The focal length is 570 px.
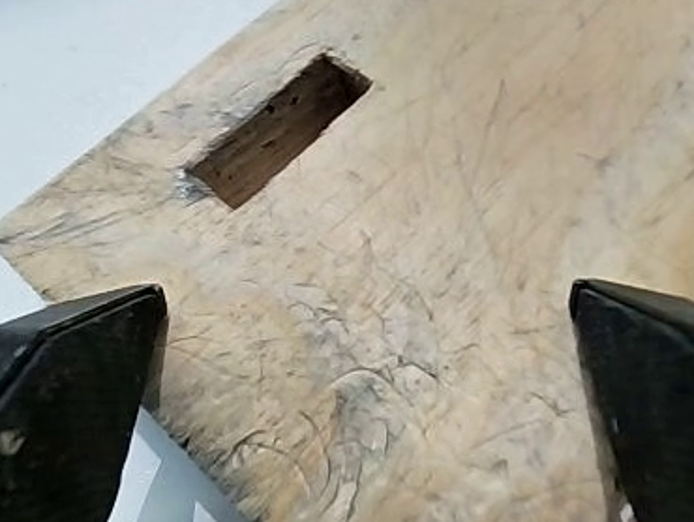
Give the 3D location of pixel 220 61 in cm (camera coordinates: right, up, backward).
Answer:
(-2.7, 4.3, -12.5)

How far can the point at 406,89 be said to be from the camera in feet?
0.39

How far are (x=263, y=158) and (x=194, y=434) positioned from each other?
5.6 cm

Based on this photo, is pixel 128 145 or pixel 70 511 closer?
pixel 70 511

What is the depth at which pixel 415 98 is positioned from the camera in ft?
0.38

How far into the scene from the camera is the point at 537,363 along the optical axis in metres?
0.09

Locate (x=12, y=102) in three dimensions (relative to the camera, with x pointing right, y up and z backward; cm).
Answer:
(-8.7, 4.2, -15.4)

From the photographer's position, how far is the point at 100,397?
8.2 cm

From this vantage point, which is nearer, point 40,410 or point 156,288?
point 40,410

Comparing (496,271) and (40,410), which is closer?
(40,410)

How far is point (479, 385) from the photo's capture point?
3.59 inches

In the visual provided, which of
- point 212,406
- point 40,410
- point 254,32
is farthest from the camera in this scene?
point 254,32

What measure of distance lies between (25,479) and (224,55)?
0.305 feet

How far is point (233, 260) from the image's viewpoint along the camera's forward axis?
0.10 meters

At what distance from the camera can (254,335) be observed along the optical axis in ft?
0.32

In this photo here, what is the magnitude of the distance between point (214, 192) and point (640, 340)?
8.0cm

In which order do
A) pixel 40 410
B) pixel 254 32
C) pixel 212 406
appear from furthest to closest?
pixel 254 32 → pixel 212 406 → pixel 40 410

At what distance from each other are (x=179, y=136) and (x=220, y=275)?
0.03 metres

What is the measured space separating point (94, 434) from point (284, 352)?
0.100 feet

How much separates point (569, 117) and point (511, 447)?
0.215ft

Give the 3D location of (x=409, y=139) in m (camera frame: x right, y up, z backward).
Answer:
(0.013, 0.024, -0.112)

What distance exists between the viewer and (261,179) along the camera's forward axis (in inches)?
4.58

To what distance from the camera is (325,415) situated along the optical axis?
91 millimetres
